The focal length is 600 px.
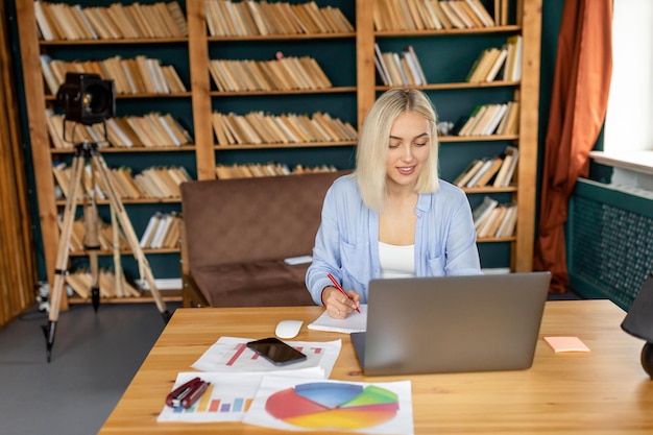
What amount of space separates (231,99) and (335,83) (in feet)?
2.43

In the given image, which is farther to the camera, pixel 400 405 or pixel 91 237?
pixel 91 237

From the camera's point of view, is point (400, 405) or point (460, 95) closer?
point (400, 405)

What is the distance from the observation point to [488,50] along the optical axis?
395 cm

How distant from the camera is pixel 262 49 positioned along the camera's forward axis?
4160 mm

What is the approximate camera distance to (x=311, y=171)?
13.7 ft

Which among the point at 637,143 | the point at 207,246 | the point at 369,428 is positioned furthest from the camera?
the point at 637,143

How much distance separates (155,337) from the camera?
3475 mm

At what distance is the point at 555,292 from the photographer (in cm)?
411

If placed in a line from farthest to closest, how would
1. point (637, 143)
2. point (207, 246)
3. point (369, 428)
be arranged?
point (637, 143) → point (207, 246) → point (369, 428)

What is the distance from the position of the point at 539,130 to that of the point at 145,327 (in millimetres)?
2996

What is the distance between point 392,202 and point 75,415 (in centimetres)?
170

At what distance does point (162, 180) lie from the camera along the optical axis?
4012 millimetres

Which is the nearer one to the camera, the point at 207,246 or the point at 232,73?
the point at 207,246

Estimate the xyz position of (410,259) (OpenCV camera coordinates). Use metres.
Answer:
(0.27, 0.13, 1.91)

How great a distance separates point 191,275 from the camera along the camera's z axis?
326 cm

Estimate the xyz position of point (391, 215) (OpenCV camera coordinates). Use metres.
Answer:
(0.21, -0.01, 1.95)

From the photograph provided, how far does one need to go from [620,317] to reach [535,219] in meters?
2.93

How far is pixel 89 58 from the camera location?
4.14 metres

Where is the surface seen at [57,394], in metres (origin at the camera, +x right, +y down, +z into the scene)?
(-1.24, 0.82, 2.79)

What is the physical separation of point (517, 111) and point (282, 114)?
5.22ft

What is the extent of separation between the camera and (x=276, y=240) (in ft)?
11.2

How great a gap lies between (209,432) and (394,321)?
39 cm
